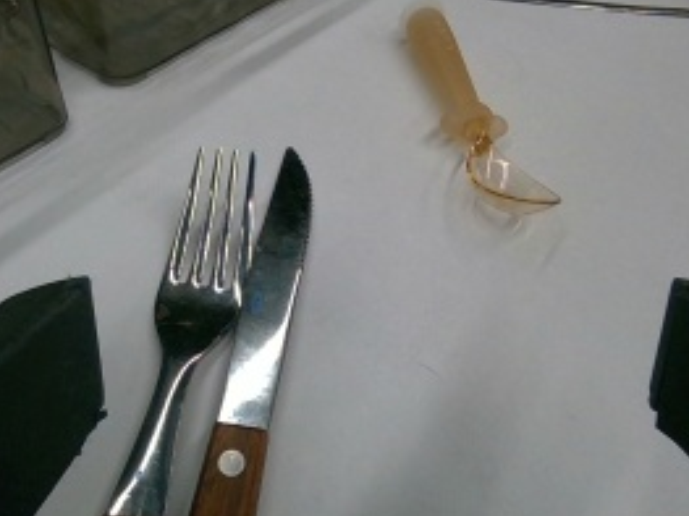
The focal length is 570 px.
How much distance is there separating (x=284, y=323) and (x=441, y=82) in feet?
0.428

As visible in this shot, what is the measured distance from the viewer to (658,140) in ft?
0.796

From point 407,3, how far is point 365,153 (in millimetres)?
121

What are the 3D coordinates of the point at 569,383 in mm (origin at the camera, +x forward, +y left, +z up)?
(161, -63, -35)

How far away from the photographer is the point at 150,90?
21.7 cm

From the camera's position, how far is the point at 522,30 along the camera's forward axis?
0.288m

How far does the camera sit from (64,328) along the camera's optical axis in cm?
7.0

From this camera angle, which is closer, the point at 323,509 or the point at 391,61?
the point at 323,509

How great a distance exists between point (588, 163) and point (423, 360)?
119 mm

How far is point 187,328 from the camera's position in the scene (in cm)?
15.0

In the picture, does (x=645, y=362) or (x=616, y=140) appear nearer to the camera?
(x=645, y=362)

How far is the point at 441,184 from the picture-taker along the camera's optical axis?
20.6 centimetres

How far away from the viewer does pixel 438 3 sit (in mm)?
293

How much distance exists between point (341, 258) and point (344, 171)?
40 millimetres

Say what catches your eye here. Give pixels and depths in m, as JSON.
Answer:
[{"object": "fork", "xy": [197, 299], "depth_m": 0.156}]

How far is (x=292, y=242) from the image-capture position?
0.174 m

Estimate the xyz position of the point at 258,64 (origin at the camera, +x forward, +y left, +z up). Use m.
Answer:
(0.238, 0.036, 0.081)

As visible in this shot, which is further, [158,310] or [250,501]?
[158,310]
